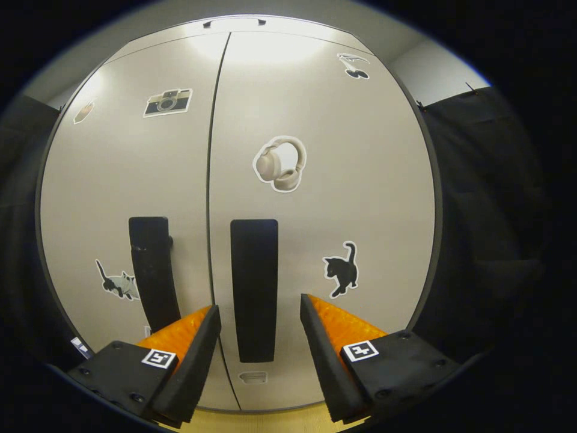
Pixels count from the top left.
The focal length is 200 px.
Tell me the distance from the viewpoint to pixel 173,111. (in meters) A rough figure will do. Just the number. 0.14
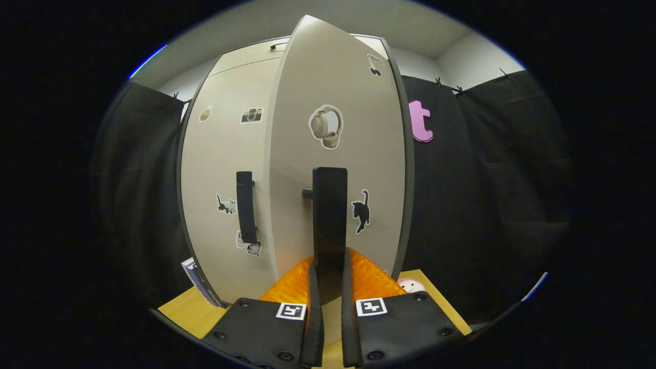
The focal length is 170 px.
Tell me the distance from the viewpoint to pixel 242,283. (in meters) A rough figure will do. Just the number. 0.16
